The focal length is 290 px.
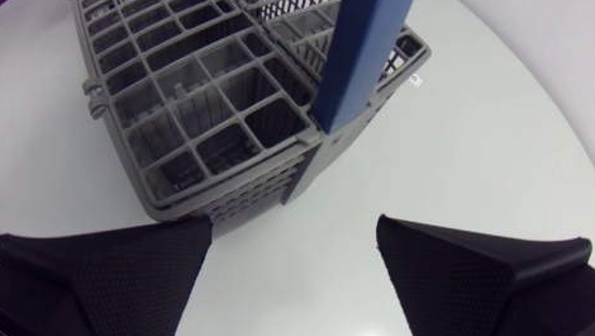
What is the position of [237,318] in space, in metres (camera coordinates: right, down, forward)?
(-0.041, 0.104, 0.176)

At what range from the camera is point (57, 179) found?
0.180 m

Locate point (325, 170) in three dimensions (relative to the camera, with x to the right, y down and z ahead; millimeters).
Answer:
(22, 2, 226)

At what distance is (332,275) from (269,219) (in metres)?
0.062

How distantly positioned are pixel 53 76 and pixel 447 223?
0.414 m

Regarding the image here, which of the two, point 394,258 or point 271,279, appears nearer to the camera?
point 394,258

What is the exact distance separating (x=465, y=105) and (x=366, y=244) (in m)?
0.203

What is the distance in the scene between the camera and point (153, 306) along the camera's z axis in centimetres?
6.4

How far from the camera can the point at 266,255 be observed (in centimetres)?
19.6

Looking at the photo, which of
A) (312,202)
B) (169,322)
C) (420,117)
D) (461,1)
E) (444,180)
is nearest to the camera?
(169,322)

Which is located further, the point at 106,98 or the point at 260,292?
the point at 260,292

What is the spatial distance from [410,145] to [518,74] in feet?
0.971

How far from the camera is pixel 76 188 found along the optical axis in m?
0.182

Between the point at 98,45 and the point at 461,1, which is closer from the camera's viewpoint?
the point at 98,45

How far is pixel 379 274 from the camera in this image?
204mm

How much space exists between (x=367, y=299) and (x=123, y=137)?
0.190m

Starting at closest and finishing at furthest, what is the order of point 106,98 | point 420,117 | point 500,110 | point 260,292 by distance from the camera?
point 106,98, point 260,292, point 420,117, point 500,110

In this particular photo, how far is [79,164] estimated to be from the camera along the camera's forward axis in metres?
0.189

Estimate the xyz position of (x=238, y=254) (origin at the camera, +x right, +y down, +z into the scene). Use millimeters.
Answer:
(-41, 61, 193)

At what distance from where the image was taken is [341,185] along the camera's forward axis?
224 millimetres

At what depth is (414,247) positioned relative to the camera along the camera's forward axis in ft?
0.263

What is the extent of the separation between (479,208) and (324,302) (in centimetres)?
17.4

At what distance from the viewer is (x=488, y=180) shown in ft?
0.835
